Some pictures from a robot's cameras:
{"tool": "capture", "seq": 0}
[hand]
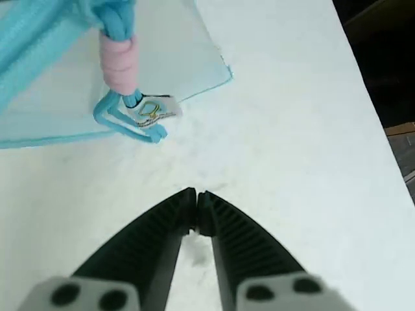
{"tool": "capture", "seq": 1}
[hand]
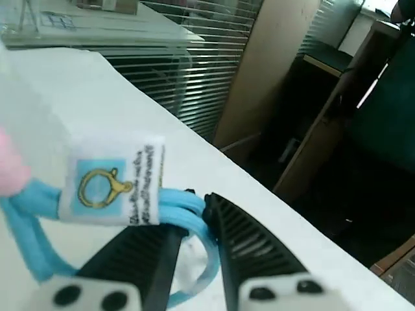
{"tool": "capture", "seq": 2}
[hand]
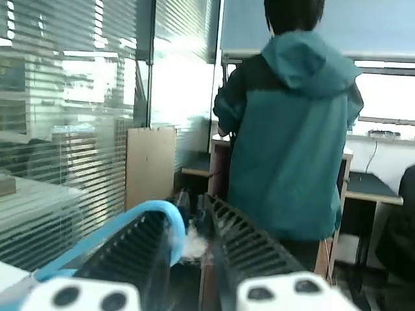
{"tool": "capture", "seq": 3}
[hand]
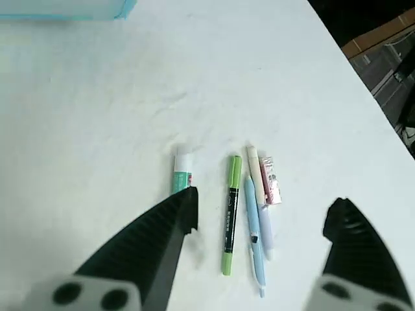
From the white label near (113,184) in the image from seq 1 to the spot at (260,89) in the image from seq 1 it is 123.1 centimeters.
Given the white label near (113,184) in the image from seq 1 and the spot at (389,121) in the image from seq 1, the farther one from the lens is the spot at (389,121) in the image from seq 1.
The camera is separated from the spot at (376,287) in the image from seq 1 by 34.9 centimeters.
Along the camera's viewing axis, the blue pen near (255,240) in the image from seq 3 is 34.7 centimeters out.
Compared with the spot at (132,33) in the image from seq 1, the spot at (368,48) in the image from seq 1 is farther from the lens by 19.2 centimeters.
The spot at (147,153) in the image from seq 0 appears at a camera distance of 30.5 centimeters.
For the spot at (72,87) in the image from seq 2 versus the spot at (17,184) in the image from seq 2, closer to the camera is the spot at (17,184) in the image from seq 2.
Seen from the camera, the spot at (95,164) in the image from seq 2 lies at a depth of 113.5 centimeters.
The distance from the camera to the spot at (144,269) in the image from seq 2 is 8.6 centimeters.
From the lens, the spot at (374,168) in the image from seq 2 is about 217.9 centimeters away.
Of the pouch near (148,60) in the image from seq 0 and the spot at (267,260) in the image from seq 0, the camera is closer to the spot at (267,260) in the image from seq 0.
